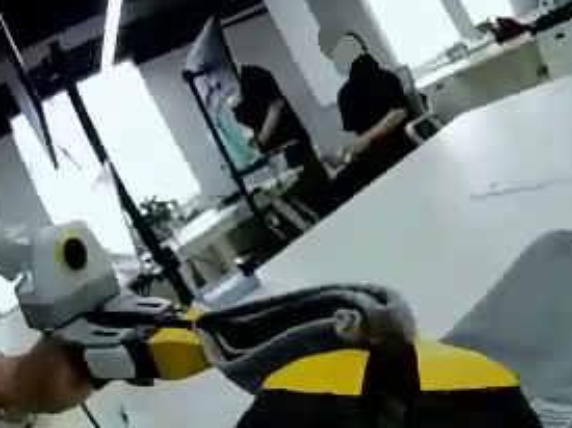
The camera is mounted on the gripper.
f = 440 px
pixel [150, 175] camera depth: 4.593 m
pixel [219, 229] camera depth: 2.412 m
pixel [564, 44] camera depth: 2.171 m
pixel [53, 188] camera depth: 4.172 m
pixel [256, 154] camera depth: 2.131 m
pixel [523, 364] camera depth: 0.243 m
